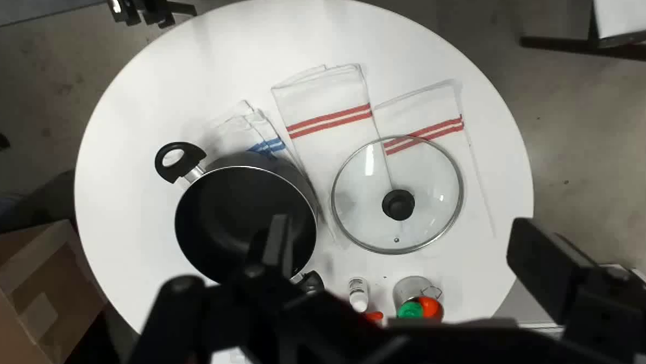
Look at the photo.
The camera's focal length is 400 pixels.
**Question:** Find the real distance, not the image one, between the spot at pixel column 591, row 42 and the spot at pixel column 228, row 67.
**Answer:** 0.909 m

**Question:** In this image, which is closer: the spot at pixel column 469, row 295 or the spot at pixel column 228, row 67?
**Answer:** The spot at pixel column 228, row 67

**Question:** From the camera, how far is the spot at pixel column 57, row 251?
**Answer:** 1.532 m

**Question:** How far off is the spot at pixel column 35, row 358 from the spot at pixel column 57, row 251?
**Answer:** 0.386 m

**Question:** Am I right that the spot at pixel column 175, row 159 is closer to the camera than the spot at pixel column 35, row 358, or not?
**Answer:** Yep

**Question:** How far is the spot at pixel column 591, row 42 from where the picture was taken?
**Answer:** 1.002 m

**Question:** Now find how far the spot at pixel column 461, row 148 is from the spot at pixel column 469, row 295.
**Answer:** 0.342 m

